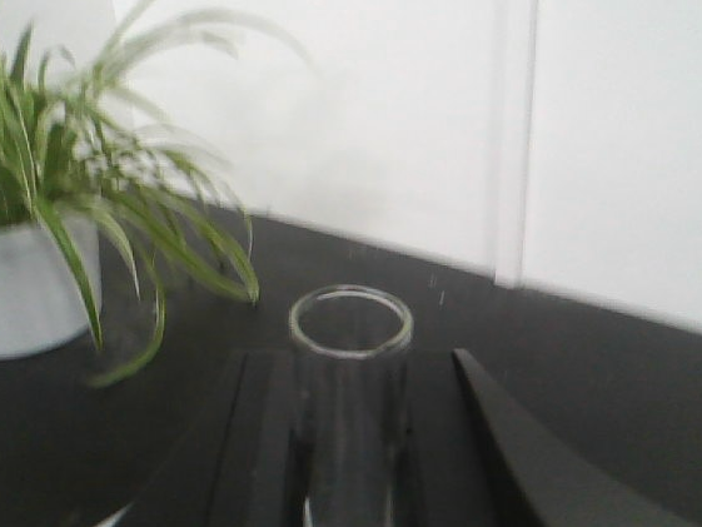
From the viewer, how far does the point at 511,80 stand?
2.041 feet

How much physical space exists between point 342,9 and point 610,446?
21.34 inches

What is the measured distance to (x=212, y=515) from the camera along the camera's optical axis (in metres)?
0.07

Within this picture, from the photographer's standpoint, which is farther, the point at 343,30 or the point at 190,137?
the point at 190,137

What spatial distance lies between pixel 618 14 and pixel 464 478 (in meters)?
0.56

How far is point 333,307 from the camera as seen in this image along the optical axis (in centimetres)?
11.1

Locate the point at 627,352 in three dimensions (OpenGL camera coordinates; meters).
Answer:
(0.248, -0.079, -0.566)

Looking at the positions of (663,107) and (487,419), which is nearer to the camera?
(487,419)

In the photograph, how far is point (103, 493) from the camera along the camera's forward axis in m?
0.43

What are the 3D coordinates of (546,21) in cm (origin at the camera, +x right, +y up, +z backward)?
(18.5, 22.9, -58.0)

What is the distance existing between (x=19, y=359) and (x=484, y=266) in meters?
0.49

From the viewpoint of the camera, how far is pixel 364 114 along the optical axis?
0.75m

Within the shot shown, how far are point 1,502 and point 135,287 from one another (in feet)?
1.06

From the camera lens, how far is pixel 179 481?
0.08 m

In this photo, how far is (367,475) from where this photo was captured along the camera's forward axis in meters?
0.10

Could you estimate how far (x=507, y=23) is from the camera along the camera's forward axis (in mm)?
604

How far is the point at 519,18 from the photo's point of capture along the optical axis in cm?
59.4

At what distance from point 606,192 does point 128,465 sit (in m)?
0.48

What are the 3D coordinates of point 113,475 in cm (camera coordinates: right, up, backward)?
(-16.9, -15.0, -45.2)

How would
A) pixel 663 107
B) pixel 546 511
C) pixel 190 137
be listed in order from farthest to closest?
pixel 190 137 → pixel 663 107 → pixel 546 511

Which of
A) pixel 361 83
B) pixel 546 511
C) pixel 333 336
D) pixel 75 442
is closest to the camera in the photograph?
pixel 546 511

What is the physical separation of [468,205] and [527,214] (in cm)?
7.1

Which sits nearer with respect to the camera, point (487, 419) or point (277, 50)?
point (487, 419)
